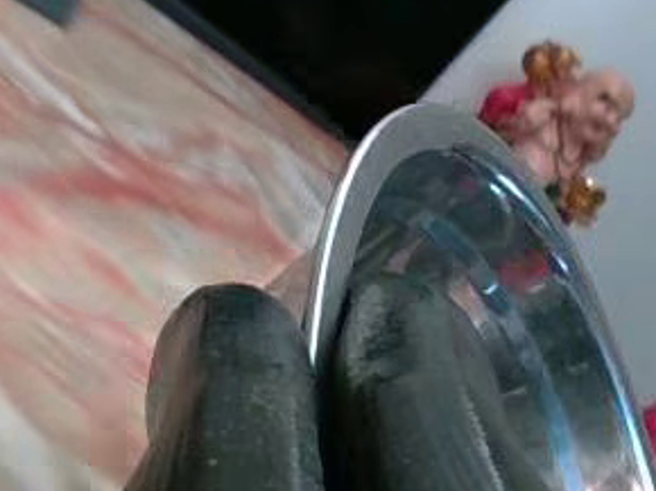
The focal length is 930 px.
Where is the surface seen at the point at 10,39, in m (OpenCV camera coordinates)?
(-0.182, -0.118, 0.517)

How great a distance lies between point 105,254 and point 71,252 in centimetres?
2.3

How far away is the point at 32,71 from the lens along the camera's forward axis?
1.655 ft

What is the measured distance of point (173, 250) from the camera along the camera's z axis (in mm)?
449

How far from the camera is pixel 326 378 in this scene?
8.6 centimetres

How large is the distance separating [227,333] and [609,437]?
0.149 metres

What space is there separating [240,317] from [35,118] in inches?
15.94

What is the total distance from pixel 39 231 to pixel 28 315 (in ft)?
0.206

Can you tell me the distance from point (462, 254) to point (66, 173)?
28.7 cm

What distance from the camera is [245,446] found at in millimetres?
64

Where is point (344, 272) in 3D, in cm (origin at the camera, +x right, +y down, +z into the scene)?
(0.2, 0.3, 10.0)

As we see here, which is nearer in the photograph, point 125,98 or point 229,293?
point 229,293

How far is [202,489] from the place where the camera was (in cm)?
6.0

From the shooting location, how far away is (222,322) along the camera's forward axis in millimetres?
81

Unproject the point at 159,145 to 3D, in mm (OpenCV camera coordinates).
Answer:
(-104, -61, 562)

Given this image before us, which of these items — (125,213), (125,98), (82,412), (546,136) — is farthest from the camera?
(546,136)

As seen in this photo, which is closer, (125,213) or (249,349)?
(249,349)

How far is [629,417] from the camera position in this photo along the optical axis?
20.4 cm

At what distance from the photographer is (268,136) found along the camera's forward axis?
0.774m

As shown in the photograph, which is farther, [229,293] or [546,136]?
[546,136]

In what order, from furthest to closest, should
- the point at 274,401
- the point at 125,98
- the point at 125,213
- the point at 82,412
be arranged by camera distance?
1. the point at 125,98
2. the point at 125,213
3. the point at 82,412
4. the point at 274,401

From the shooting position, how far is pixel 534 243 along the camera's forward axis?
193 millimetres

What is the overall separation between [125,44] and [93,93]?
153mm
